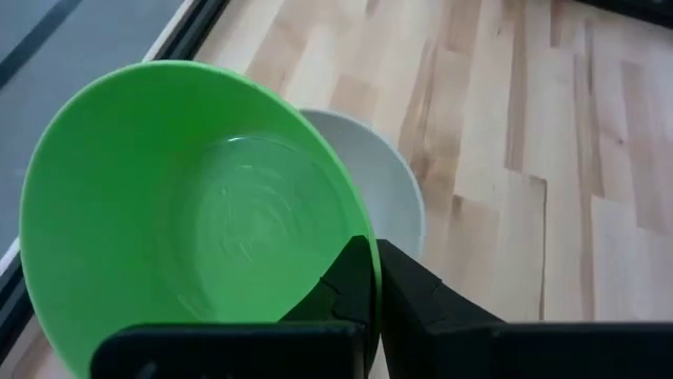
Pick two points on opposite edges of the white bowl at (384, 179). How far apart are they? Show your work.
Real size ≈ 10.7 cm
Opposite edges: (339, 113), (422, 250)
Size in pixels = √((422 − 339)² + (250 − 113)²) = 160 px
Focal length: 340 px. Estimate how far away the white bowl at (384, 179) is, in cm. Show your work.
Depth = focal length × real size / size in pixels = 340 × 10.7 / 160 = 22.7 cm
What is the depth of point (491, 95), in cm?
36.8
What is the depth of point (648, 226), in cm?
31.9
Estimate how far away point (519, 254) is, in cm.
29.3
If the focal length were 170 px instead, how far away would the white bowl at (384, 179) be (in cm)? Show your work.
Depth = focal length × real size / size in pixels = 170 × 10.7 / 160 = 11.4 cm
